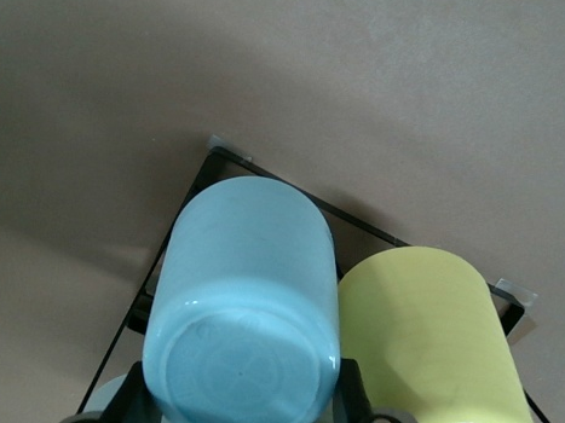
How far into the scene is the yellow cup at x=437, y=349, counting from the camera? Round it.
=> 17 centimeters.
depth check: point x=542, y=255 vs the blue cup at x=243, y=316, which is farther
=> Point x=542, y=255 is further away.
